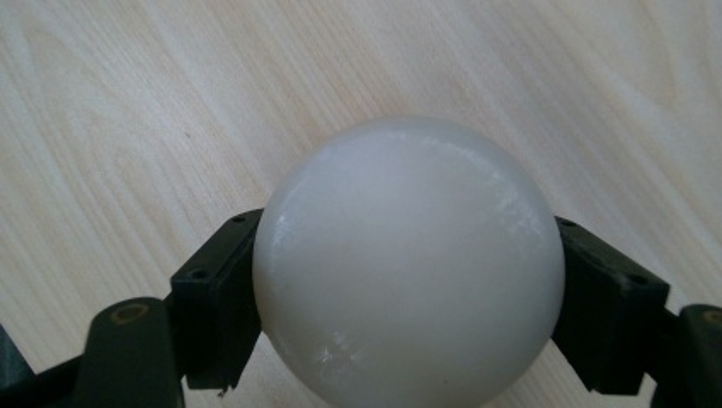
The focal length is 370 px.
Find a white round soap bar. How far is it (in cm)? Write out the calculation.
Location: (409, 257)
Opposite edges: (254, 262), (562, 262)
Size in the image = 562 - 254 = 308 px
Real size ≈ 6.4 cm
Distance from the camera = focal length * real size / size in the image = 370 * 6.4 / 308 = 7.7 cm
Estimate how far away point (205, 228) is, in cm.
12.8
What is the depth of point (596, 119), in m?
0.124
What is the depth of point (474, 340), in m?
0.072
